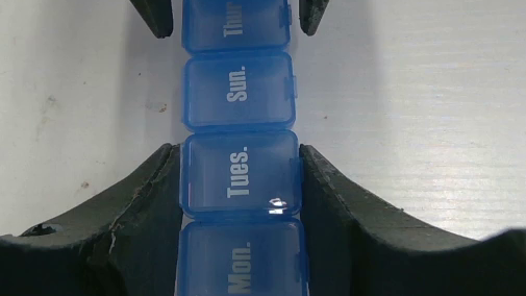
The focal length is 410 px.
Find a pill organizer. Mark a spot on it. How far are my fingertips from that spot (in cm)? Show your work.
Where the fingertips would meet: at (242, 155), depth: about 14.9 cm
Pill organizer: at (243, 269), depth: about 12.3 cm
Forward = object depth - fingertip depth = 12.3 - 14.9 = -2.6 cm
Right of the fingertips: about 0.0 cm
Down from the fingertips: about 3.1 cm
Distance = sqrt(forward^2 + right^2 + down^2) = sqrt((-2.6)^2 + 0.0^2 + 3.1^2) = 4.0 cm
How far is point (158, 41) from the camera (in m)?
0.18
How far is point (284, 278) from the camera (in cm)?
12.0
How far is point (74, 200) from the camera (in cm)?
16.0
